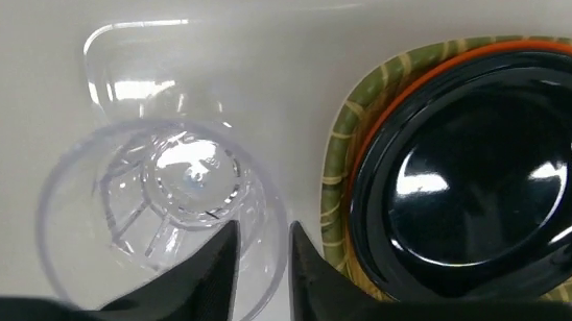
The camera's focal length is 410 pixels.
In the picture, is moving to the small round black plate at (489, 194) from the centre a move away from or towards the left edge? Away from
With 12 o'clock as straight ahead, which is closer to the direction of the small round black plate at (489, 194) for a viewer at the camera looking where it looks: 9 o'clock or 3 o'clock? 3 o'clock
